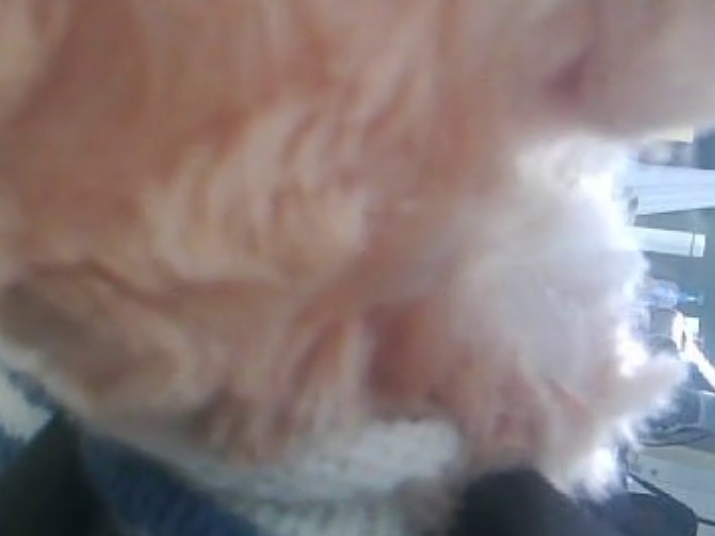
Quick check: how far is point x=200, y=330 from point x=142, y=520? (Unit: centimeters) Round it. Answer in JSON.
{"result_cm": 2}

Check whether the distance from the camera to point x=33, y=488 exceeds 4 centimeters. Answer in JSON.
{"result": true}

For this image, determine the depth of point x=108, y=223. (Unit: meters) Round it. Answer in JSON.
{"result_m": 0.08}

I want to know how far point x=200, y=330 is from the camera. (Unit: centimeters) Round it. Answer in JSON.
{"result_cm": 8}

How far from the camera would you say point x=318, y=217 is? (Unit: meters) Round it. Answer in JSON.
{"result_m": 0.08}

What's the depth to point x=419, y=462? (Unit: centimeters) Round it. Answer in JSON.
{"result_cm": 9}

